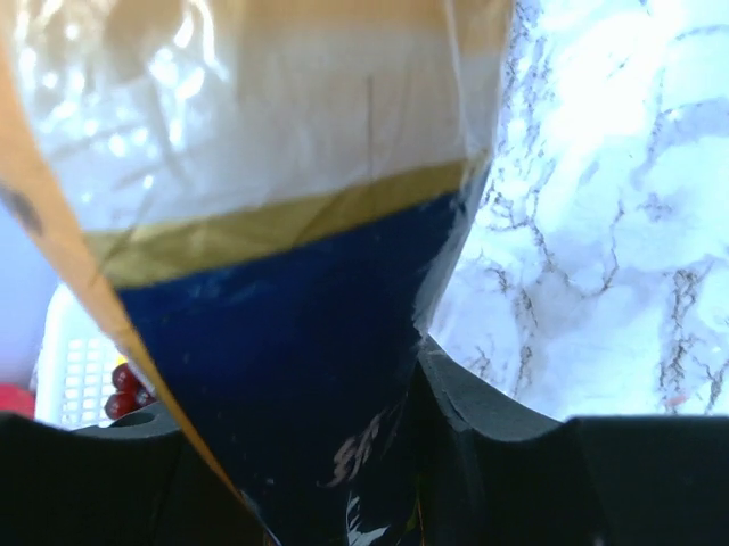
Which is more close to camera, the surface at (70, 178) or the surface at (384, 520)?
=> Looks like the surface at (70, 178).
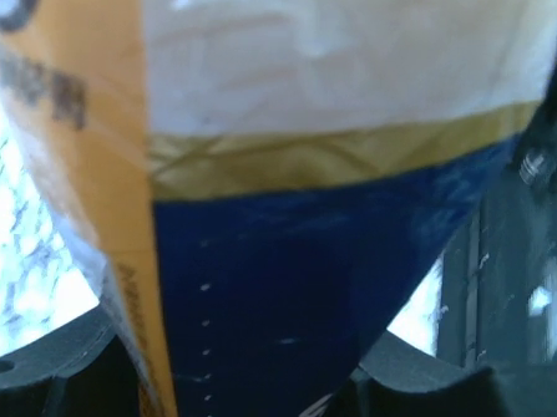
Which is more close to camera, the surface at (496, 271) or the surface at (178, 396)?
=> Looks like the surface at (178, 396).
